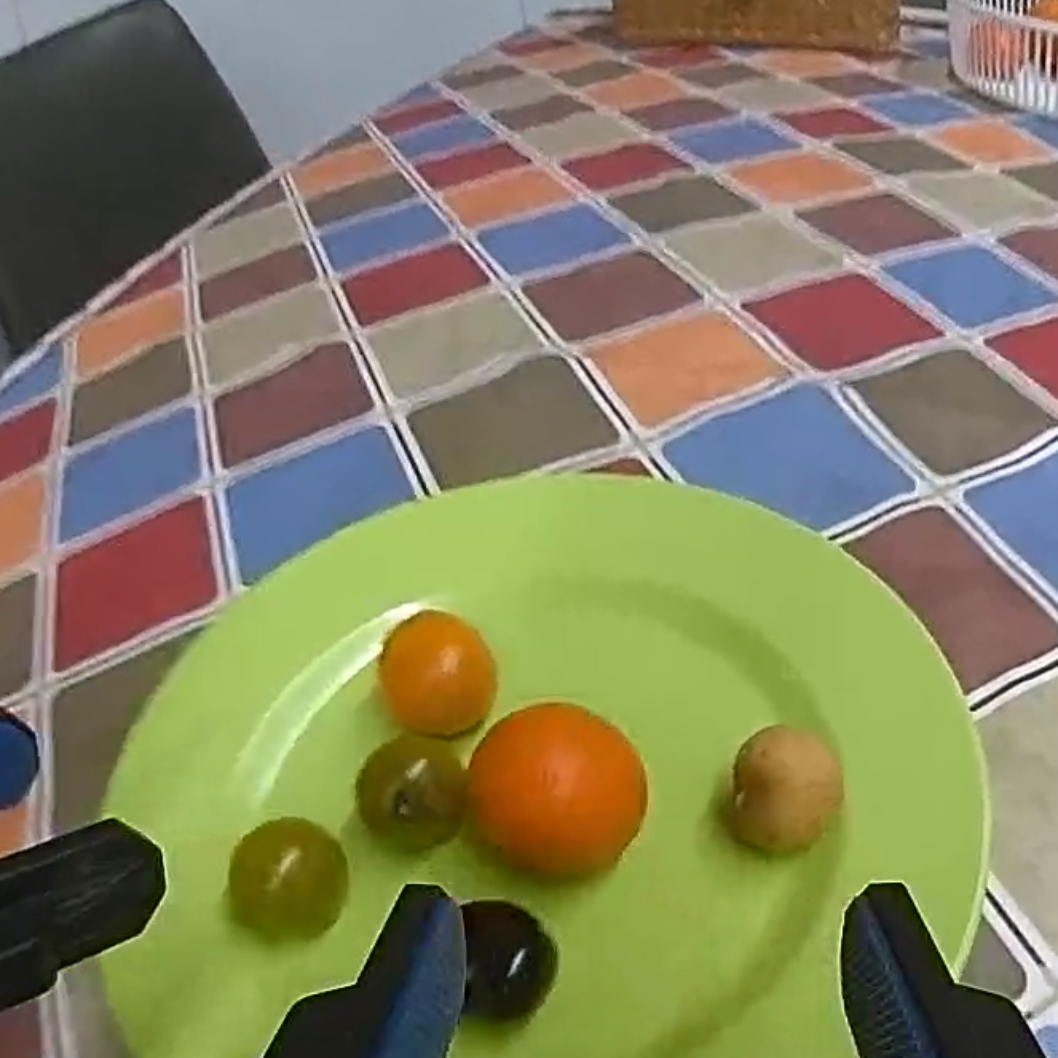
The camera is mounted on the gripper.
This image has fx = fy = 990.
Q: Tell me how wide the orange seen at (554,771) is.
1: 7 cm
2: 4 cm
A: 2
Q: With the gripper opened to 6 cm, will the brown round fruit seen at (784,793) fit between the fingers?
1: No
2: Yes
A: 2
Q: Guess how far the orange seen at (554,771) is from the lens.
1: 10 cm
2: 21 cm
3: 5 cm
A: 2
